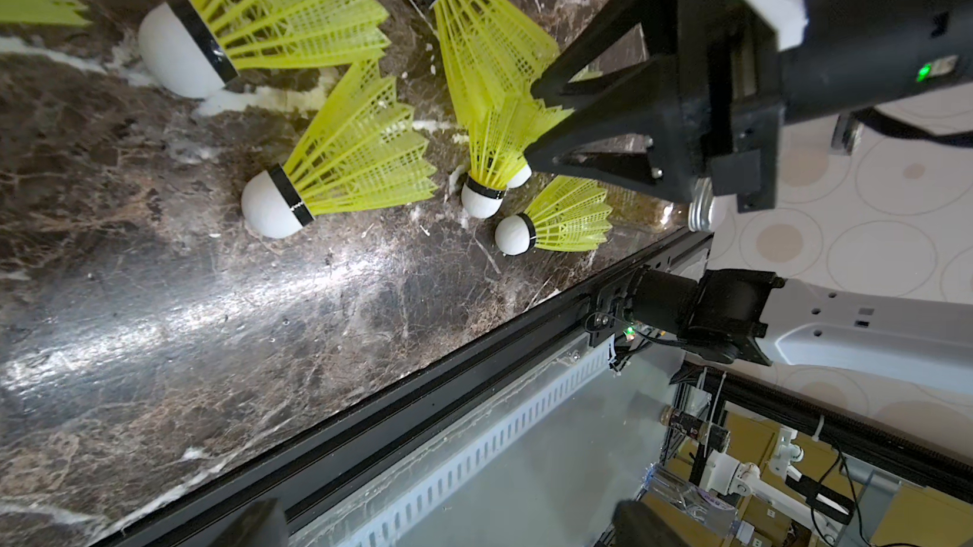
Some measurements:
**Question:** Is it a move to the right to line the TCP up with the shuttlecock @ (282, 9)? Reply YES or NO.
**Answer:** NO

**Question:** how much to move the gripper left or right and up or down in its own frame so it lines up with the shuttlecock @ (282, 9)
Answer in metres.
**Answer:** left 0.054 and up 0.108

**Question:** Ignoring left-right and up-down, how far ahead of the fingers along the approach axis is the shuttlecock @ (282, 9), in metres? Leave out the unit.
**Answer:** 0.094

